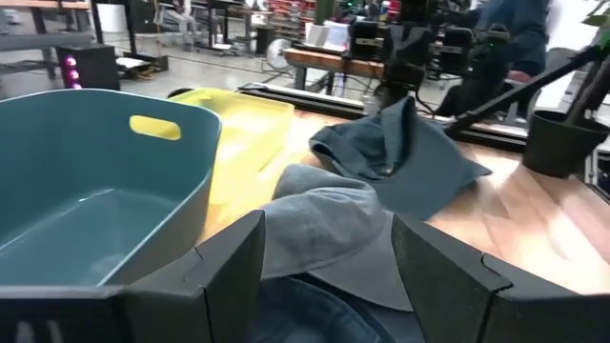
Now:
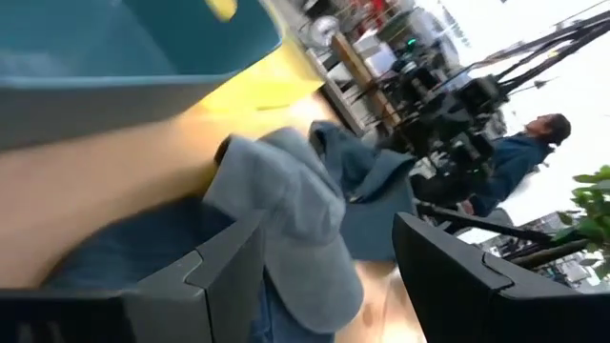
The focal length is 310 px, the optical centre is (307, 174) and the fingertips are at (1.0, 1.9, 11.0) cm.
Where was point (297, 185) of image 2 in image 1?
[314, 211]
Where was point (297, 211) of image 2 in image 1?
[330, 229]
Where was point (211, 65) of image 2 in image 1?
[192, 178]
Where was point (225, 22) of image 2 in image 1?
[179, 138]
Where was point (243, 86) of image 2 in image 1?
[233, 163]
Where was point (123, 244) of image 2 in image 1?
out of view
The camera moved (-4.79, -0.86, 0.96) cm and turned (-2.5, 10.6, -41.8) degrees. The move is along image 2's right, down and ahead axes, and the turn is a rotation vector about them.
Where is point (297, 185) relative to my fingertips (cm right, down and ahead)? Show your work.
In image 1: (314, 211)
Lens distortion: small
Corrected for the turn = (314, 211) rotated by (2.5, -10.6, 41.8) degrees = (239, 174)
Parallax in x = 239 - 297 = -58 px
Pixels from centre = 239 - 307 = -68 px
Depth = (focal length * move right - pixels from centre * move ahead) / parallax = (310 * (-4.79) - (-68) * 0.96) / (-58) = (-1484.9 - (-65.28)) / (-58) = -1419.62 / (-58) = 24.5 cm
Right of the camera = (x - centre x) * depth / focal length = (297 - 307) * 24.5 / 310 = -0.8 cm
Down from the camera = (y - centre y) * depth / focal length = (185 - 174) * 24.5 / 310 = 0.9 cm
From the fingertips = (right, down, depth) - fingertips = (-0.8, 0.9, 24.5) - (1.0, 1.9, 11.0) = (-1.8, -1.0, 13.5) cm
Is that point where the fingertips would close? no
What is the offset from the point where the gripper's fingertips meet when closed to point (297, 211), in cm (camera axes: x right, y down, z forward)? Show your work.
In image 1: (330, 229)
Lens distortion: small
Corrected for the turn = (330, 229) rotated by (2.5, -10.6, 41.8) degrees = (239, 198)
Parallax in x = 239 - 297 = -58 px
Pixels from centre = 239 - 307 = -68 px
Depth = (focal length * move right - pixels from centre * move ahead) / parallax = (310 * (-4.79) - (-68) * 0.96) / (-58) = (-1484.9 - (-65.28)) / (-58) = -1419.62 / (-58) = 24.5 cm
Right of the camera = (x - centre x) * depth / focal length = (297 - 307) * 24.5 / 310 = -0.8 cm
Down from the camera = (y - centre y) * depth / focal length = (211 - 174) * 24.5 / 310 = 2.9 cm
From the fingertips = (right, down, depth) - fingertips = (-0.8, 2.9, 24.5) - (1.0, 1.9, 11.0) = (-1.8, 1.0, 13.5) cm
Is that point where the fingertips would close? no
